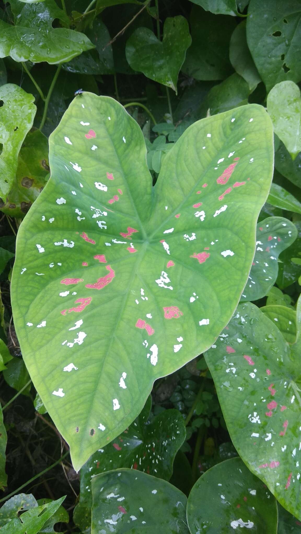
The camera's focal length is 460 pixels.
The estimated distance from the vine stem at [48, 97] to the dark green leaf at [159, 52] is ten centimetres.
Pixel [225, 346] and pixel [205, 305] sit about five centimetres from each other.
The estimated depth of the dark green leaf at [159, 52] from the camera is thirty-nine centimetres.
